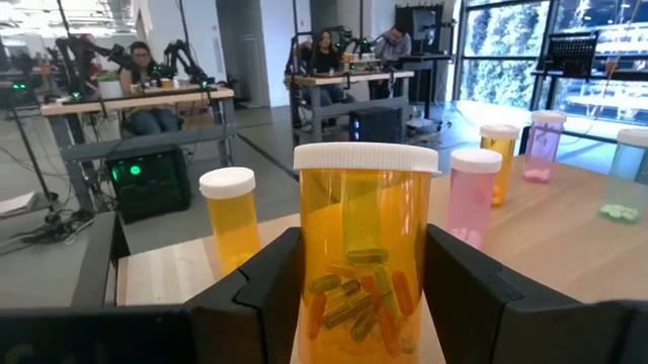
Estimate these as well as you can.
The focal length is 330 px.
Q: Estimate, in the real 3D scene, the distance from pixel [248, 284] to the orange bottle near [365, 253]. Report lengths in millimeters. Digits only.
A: 34
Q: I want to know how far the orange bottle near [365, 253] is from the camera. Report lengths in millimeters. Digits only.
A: 89
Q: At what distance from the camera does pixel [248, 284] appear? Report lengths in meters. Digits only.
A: 0.067
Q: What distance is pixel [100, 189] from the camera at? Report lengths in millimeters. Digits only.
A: 2477
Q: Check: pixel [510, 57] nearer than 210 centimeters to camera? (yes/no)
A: no
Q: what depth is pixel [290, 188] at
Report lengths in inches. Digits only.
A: 108.4
